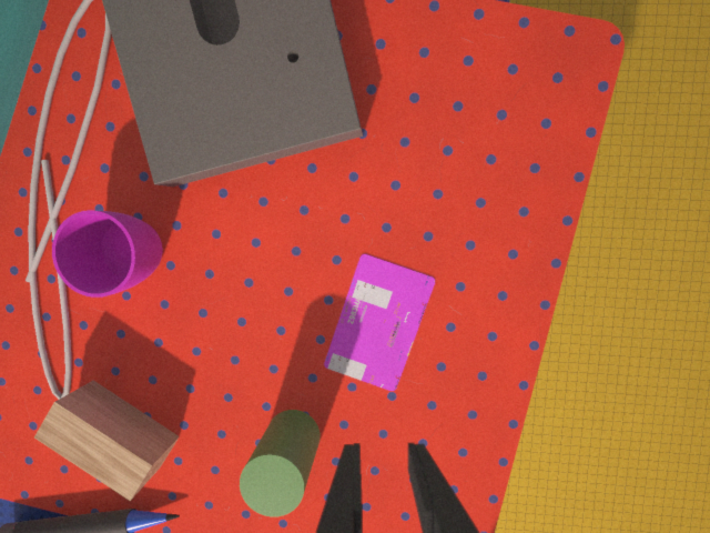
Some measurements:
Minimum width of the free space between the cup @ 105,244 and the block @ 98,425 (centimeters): 7.8
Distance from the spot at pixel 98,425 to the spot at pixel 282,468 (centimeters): 13.4
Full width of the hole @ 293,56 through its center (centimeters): 0.7
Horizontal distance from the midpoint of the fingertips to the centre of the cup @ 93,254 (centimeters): 18.9
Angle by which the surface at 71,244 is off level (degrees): 87
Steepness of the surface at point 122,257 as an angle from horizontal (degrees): 0
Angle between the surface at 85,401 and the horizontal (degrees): 90
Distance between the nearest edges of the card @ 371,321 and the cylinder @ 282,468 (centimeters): 3.8
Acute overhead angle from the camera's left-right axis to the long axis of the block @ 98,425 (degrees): 33
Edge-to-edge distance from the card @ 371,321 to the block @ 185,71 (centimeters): 7.7
